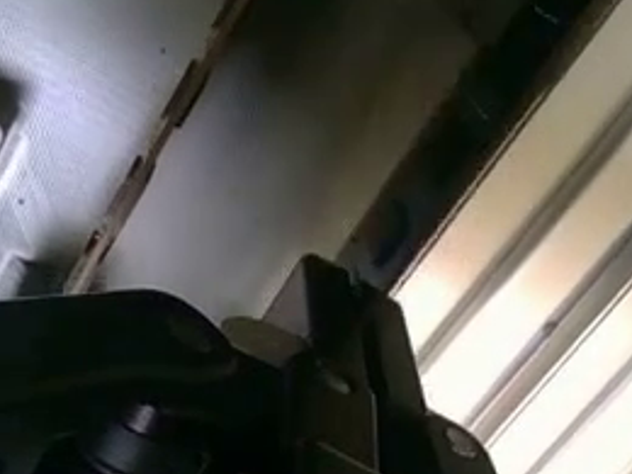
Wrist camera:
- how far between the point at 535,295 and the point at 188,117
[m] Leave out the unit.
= 0.077
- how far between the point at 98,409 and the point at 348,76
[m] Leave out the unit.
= 0.085
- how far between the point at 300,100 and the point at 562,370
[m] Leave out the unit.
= 0.081
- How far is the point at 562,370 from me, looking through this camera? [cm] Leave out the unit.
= 19.8
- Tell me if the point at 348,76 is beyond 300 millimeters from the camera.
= No
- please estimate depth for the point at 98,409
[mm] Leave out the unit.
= 96
